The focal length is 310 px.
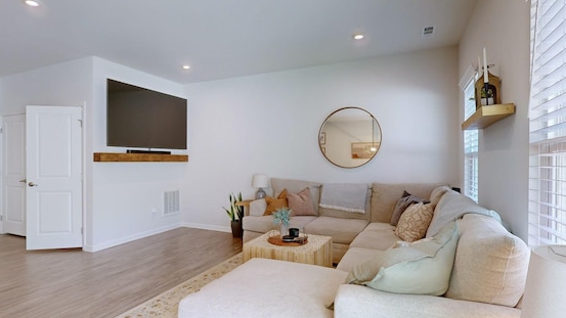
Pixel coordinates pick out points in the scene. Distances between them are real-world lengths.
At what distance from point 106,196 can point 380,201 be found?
3.63 metres

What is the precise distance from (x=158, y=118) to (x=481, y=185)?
4287 mm

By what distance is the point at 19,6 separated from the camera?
2633mm

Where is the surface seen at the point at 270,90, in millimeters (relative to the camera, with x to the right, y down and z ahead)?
(-203, -1082, 4932)

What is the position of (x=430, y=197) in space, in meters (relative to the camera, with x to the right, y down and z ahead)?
(1.66, 0.44, 3.65)

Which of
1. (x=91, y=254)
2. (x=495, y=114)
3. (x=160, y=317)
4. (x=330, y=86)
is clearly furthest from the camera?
(x=330, y=86)

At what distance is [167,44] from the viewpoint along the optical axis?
3.63 meters

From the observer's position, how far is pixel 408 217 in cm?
302

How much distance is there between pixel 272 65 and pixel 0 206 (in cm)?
495

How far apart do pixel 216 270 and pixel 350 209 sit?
1833 mm

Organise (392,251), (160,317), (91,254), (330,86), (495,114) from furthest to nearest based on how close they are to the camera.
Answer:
(330,86), (91,254), (160,317), (495,114), (392,251)

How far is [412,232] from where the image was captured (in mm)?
2821

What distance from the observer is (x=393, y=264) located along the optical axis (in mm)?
1382

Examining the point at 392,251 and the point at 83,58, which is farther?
the point at 83,58

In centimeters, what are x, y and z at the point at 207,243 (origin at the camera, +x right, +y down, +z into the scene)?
(-109, 121, 439)

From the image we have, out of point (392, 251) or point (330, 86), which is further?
point (330, 86)

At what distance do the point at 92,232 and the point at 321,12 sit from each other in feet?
12.5

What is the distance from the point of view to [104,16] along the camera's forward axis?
2878mm

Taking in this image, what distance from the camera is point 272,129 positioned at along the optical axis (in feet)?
16.2

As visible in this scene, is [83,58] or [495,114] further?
[83,58]

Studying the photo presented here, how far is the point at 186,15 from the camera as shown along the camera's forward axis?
293 cm

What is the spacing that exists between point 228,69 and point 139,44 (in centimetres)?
139

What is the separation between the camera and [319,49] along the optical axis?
3945 mm
